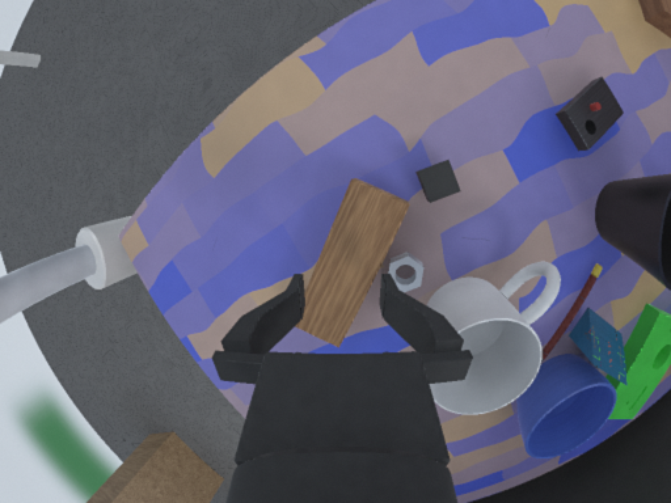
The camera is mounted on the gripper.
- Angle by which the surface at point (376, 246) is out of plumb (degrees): 90
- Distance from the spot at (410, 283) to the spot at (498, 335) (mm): 95
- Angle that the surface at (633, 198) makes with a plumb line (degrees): 8
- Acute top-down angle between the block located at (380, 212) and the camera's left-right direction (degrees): 68
